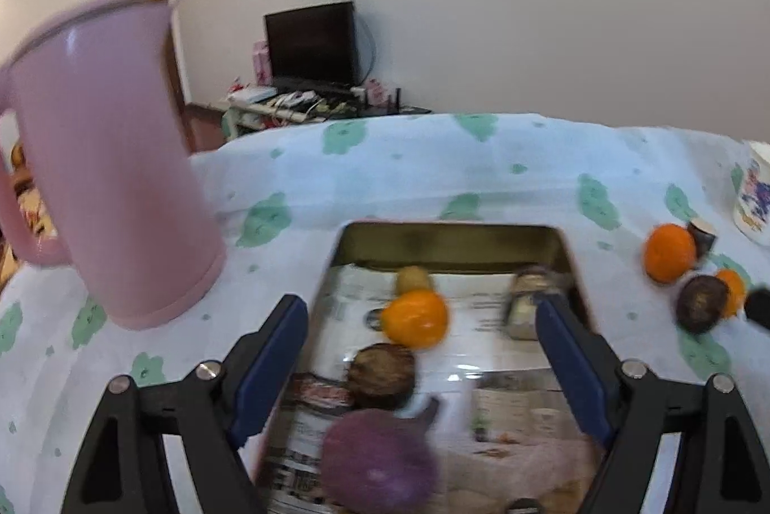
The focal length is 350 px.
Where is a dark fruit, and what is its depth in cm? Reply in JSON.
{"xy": [704, 296], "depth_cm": 17.8}
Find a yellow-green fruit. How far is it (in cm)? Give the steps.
Position in the image: (412, 278)
Edge pixels: (396, 282), (431, 276)
Apparent size = sqrt((431 - 396)**2 + (282 - 276)**2) = 36 px
Physical size ~ 2.3 cm
Distance = focal length * physical size / apparent size = 350 * 2.3 / 36 = 22.4 cm
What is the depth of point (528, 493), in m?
0.116
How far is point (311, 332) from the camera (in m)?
0.176
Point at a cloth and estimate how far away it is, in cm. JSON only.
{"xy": [600, 184], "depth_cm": 32.8}
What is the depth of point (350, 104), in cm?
155.7
